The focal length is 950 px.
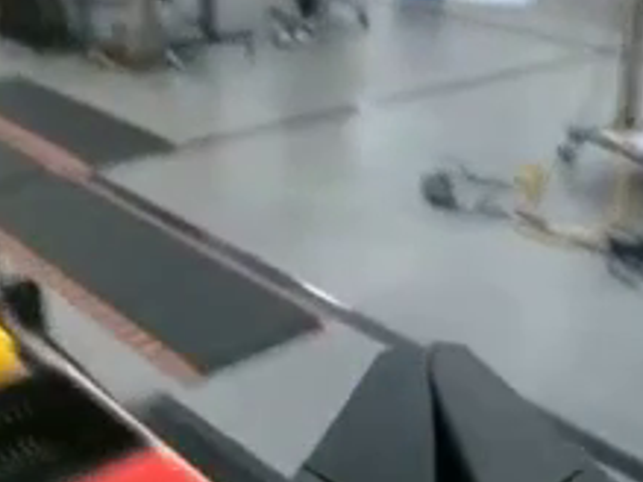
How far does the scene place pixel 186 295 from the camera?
8.743 ft

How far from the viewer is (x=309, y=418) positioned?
2178mm

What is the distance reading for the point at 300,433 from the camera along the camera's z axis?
213.2 centimetres

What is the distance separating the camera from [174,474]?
487mm

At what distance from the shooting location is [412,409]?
8.9cm

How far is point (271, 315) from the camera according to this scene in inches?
101.61

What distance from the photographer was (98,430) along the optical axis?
0.586 m

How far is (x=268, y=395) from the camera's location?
2.249 meters
